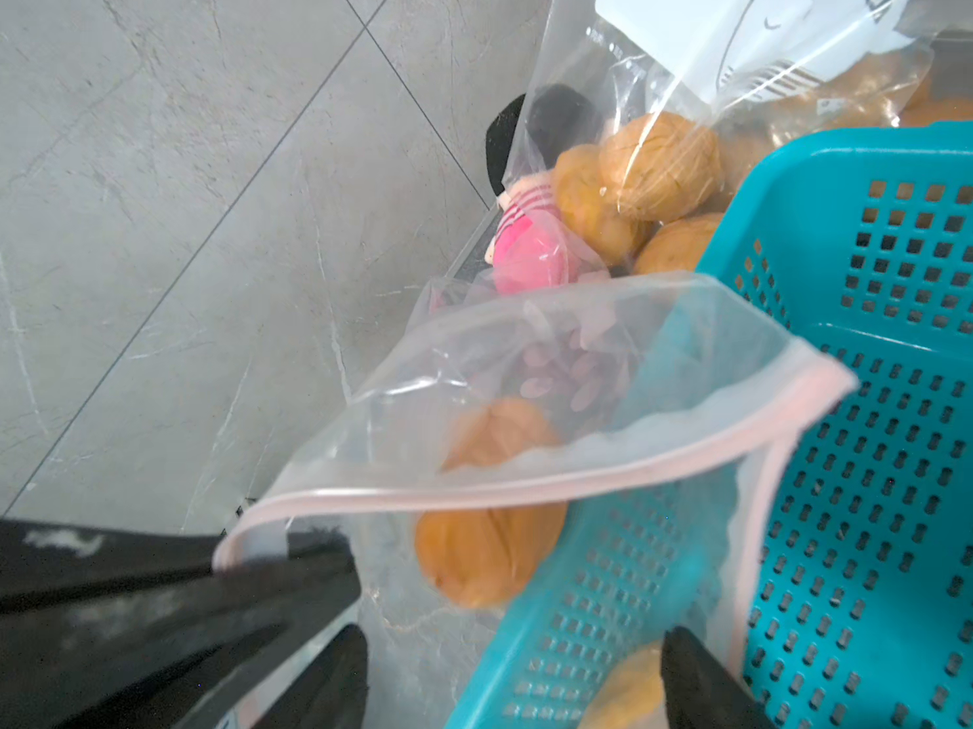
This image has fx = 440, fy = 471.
**Question:** Suppose the picture is rotated 360 degrees. Which side of the gripper would the potato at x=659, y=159 then be on, left or right?
**Answer:** right

**Question:** Should a centred tool travel away from or towards the left side of the frame to grab the potato?
**Answer:** away from

